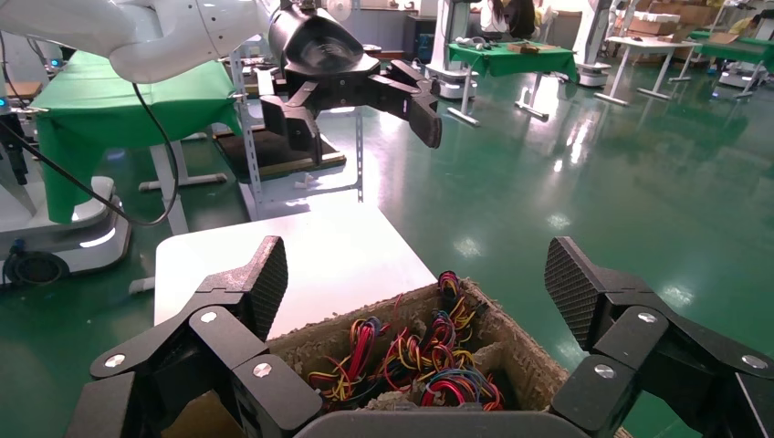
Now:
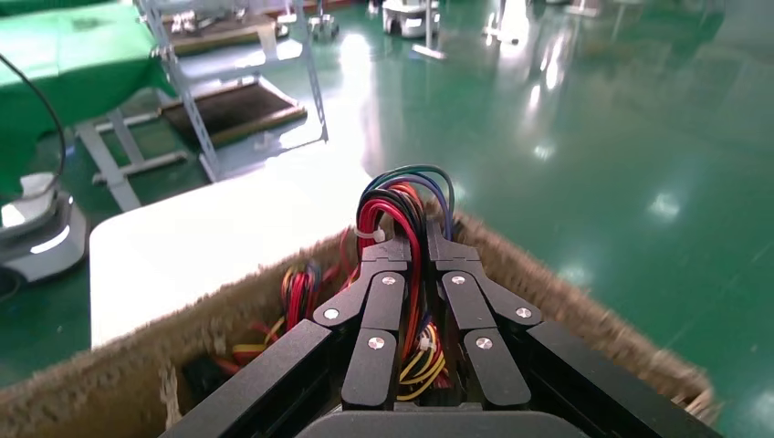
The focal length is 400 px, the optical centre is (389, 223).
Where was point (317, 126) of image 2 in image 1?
[353, 174]
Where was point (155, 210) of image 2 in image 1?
[213, 234]
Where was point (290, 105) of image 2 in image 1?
[332, 151]
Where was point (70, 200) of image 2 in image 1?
[120, 204]
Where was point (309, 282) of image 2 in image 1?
[372, 333]
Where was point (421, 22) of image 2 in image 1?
[459, 86]
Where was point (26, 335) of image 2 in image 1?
[60, 322]
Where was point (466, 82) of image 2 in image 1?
[494, 148]
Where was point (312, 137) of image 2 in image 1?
[347, 183]
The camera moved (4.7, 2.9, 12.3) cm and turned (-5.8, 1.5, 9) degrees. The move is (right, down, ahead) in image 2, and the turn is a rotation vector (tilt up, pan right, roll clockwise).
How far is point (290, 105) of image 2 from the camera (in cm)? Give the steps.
Match in image 1: (332, 151)
Lens distortion: small
Corrected for the turn = (332, 151) rotated by (5.8, -1.5, -9) degrees = (306, 119)
Parallax in x = 306 − 290 = 16 px
Pixels from centre = 306 − 389 = -83 px
Depth = (focal length × move right − pixels from centre × move ahead) ÷ parallax = (400 × 4.7 − (-83) × 12.3) ÷ 16 = (1880 − (-1020.9)) ÷ 16 = 2900.9 ÷ 16 = 181.3 cm
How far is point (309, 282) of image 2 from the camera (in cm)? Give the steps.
Match in image 1: (372, 333)
Lens distortion: small
Corrected for the turn = (372, 333) rotated by (5.8, -1.5, -9) degrees = (376, 293)
Parallax in x = 376 − 309 = 67 px
Pixels from centre = 376 − 389 = -13 px
Depth = (focal length × move right − pixels from centre × move ahead) ÷ parallax = (400 × 4.7 − (-13) × 12.3) ÷ 67 = (1880 − (-159.9)) ÷ 67 = 2039.9 ÷ 67 = 30.4 cm
